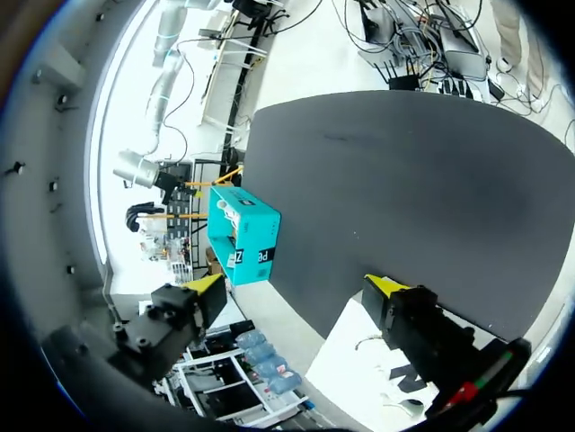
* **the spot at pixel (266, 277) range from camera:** 71.9cm
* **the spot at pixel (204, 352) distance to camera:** 209.3cm
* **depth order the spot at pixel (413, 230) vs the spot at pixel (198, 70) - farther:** The spot at pixel (198, 70)
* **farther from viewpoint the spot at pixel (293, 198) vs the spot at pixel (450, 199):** The spot at pixel (293, 198)
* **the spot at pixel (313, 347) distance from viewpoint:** 159.2cm
